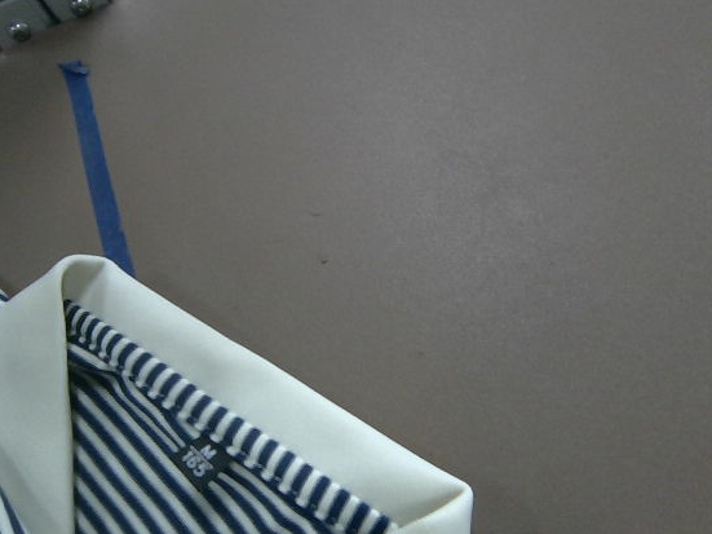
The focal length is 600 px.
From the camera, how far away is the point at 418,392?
0.20m

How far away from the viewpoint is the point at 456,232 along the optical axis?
22.0 centimetres

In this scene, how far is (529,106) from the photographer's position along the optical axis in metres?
0.24

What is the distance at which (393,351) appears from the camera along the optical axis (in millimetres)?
203

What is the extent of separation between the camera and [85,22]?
11.94 inches

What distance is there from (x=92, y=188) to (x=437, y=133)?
0.15 meters

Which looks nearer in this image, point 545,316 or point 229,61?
point 545,316

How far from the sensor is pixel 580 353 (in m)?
0.19

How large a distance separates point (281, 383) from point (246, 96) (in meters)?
0.14

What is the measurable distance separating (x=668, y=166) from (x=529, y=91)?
0.201ft

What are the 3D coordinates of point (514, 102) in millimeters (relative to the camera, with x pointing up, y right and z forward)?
(67, 64, 243)

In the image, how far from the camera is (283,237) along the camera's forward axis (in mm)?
230

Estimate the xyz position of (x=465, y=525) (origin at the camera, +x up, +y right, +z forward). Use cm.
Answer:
(-7.0, 3.0, 16.3)

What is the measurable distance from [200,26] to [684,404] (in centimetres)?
26.2

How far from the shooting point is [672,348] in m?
0.19

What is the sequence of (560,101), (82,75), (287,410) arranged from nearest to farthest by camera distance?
(287,410), (560,101), (82,75)

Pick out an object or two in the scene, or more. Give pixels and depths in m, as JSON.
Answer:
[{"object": "collar", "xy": [252, 397], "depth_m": 0.187}]

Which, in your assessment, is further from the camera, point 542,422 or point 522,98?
point 522,98
